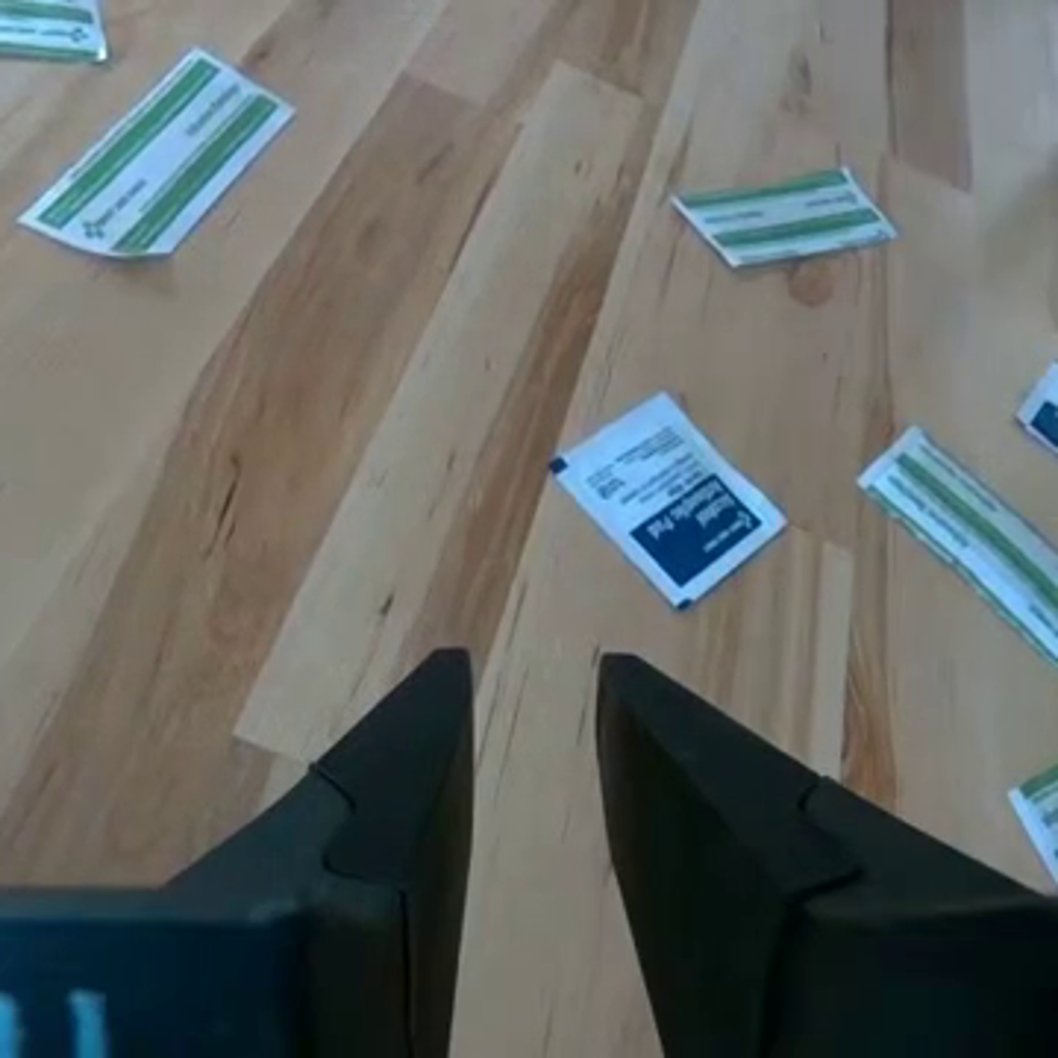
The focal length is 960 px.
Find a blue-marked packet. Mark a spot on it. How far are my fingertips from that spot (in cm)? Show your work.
Where the fingertips would meet: at (553, 703), depth ≈ 11.0 cm
Blue-marked packet: at (665, 495), depth ≈ 25.2 cm
Forward = object depth - fingertip depth = 25.2 - 11.0 = 14.2 cm
Right of the fingertips ≈ 4.3 cm
Down from the fingertips ≈ -3.0 cm
Distance = sqrt(forward^2 + right^2 + down^2) = sqrt(14.2^2 + 4.3^2 + (-3.0)^2) = 15.1 cm
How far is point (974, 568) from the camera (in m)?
0.271
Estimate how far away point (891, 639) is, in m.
0.249
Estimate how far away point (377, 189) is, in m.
0.282
